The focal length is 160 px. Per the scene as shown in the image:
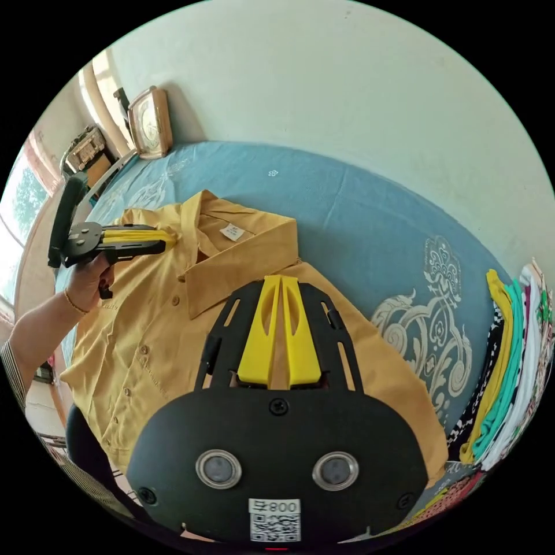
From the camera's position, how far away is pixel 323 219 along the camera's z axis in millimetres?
313

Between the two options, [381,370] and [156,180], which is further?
[156,180]

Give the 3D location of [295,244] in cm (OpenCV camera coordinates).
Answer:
(3.1, -6.2, 27.0)

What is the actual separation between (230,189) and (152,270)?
0.282 meters

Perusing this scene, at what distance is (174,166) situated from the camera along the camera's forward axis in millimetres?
515

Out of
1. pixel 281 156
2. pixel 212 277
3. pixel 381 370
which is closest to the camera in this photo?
pixel 381 370

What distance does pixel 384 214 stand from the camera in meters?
0.309

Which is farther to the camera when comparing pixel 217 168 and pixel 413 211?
pixel 217 168

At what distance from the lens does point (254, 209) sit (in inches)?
13.19

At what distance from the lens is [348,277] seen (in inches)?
10.43

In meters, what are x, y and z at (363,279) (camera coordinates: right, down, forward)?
(0.151, -0.003, 0.261)

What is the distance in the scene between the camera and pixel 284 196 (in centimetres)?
34.8

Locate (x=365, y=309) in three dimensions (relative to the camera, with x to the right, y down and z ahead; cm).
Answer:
(14.5, 4.7, 24.3)

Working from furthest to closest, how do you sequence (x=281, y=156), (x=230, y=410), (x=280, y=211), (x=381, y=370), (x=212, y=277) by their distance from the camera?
(x=281, y=156), (x=280, y=211), (x=212, y=277), (x=381, y=370), (x=230, y=410)

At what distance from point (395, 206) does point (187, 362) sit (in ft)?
1.842

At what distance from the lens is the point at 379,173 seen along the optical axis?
1.210 feet

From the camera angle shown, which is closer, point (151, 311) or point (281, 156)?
point (151, 311)

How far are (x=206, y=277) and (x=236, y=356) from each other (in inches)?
8.51

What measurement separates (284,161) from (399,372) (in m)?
0.564

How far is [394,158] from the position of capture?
0.309 metres

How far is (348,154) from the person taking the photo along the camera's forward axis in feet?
1.251

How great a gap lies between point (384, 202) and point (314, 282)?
11.63 inches

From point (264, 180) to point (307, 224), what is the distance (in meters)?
0.191
